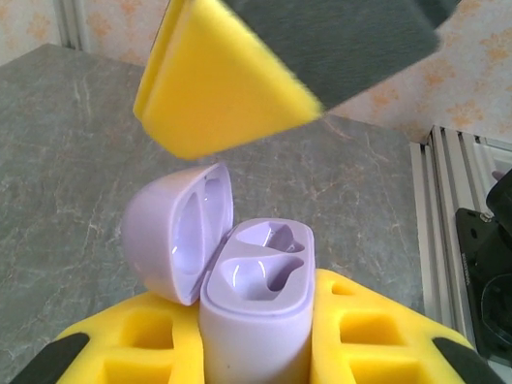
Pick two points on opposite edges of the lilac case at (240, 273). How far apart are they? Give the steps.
Physical size ≈ 3.2 cm
Edge pixels: (138, 275), (313, 272)
Size in the image = √((313 - 138)² + (275 - 272)²) = 175 px
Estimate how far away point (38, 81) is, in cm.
62.9
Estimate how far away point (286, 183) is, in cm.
50.9
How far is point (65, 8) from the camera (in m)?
0.734
